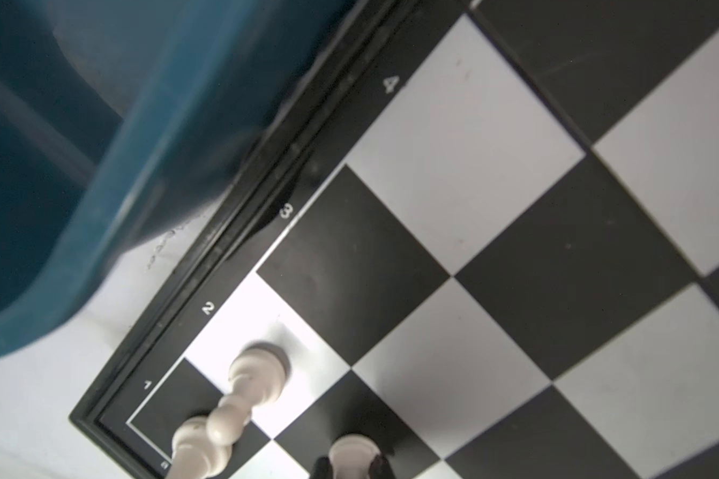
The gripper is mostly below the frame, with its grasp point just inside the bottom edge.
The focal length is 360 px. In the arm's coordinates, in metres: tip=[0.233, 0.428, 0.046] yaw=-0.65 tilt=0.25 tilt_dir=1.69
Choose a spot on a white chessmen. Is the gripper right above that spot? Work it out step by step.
White chessmen: at (352, 453)
Where the gripper would land: (345, 478)
Gap right in the image ≈ 0.001 m
Gap up in the image ≈ 0.002 m
Image right, in the arm's axes = (cos(yaw), sin(yaw)) = (cos(-0.65), sin(-0.65)) = (0.796, -0.605)
Image up, in the arm's axes = (-sin(yaw), cos(yaw)) = (0.605, 0.796)
Move = gap right × image right + gap up × image up = 0.001 × (0.796, -0.605) + 0.002 × (0.605, 0.796) = (0.002, 0.001) m
Goal = tip + move = (0.233, 0.428) + (0.002, 0.001) = (0.235, 0.429) m
Distance to move = √(0.002² + 0.001²) = 0.002 m
Lined up (within 0.02 m)? 0.002 < 0.02, so yes
